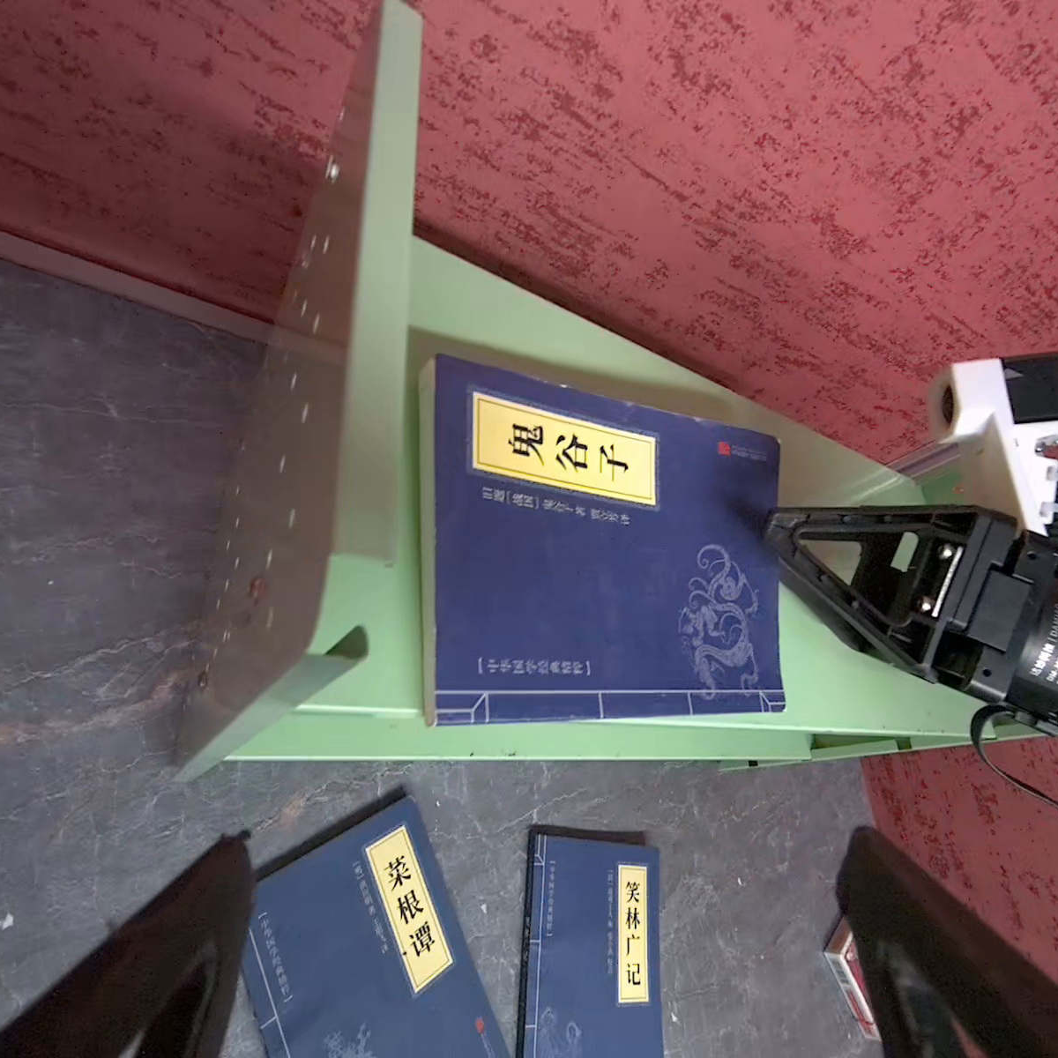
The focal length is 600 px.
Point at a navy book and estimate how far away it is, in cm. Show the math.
Location: (592, 504)
Edge pixels: (598, 396), (605, 718)
Span in the image = √((605 − 598)² + (718 − 396)²) = 322 px
Physical span ≈ 12.6 cm
Distance = focal length × physical span / span in the image = 600 × 12.6 / 322 = 23.5 cm
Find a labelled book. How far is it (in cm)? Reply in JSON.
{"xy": [592, 879], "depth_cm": 50.4}
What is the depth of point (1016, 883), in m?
0.69
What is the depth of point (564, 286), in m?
0.53
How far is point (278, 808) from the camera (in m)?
0.40
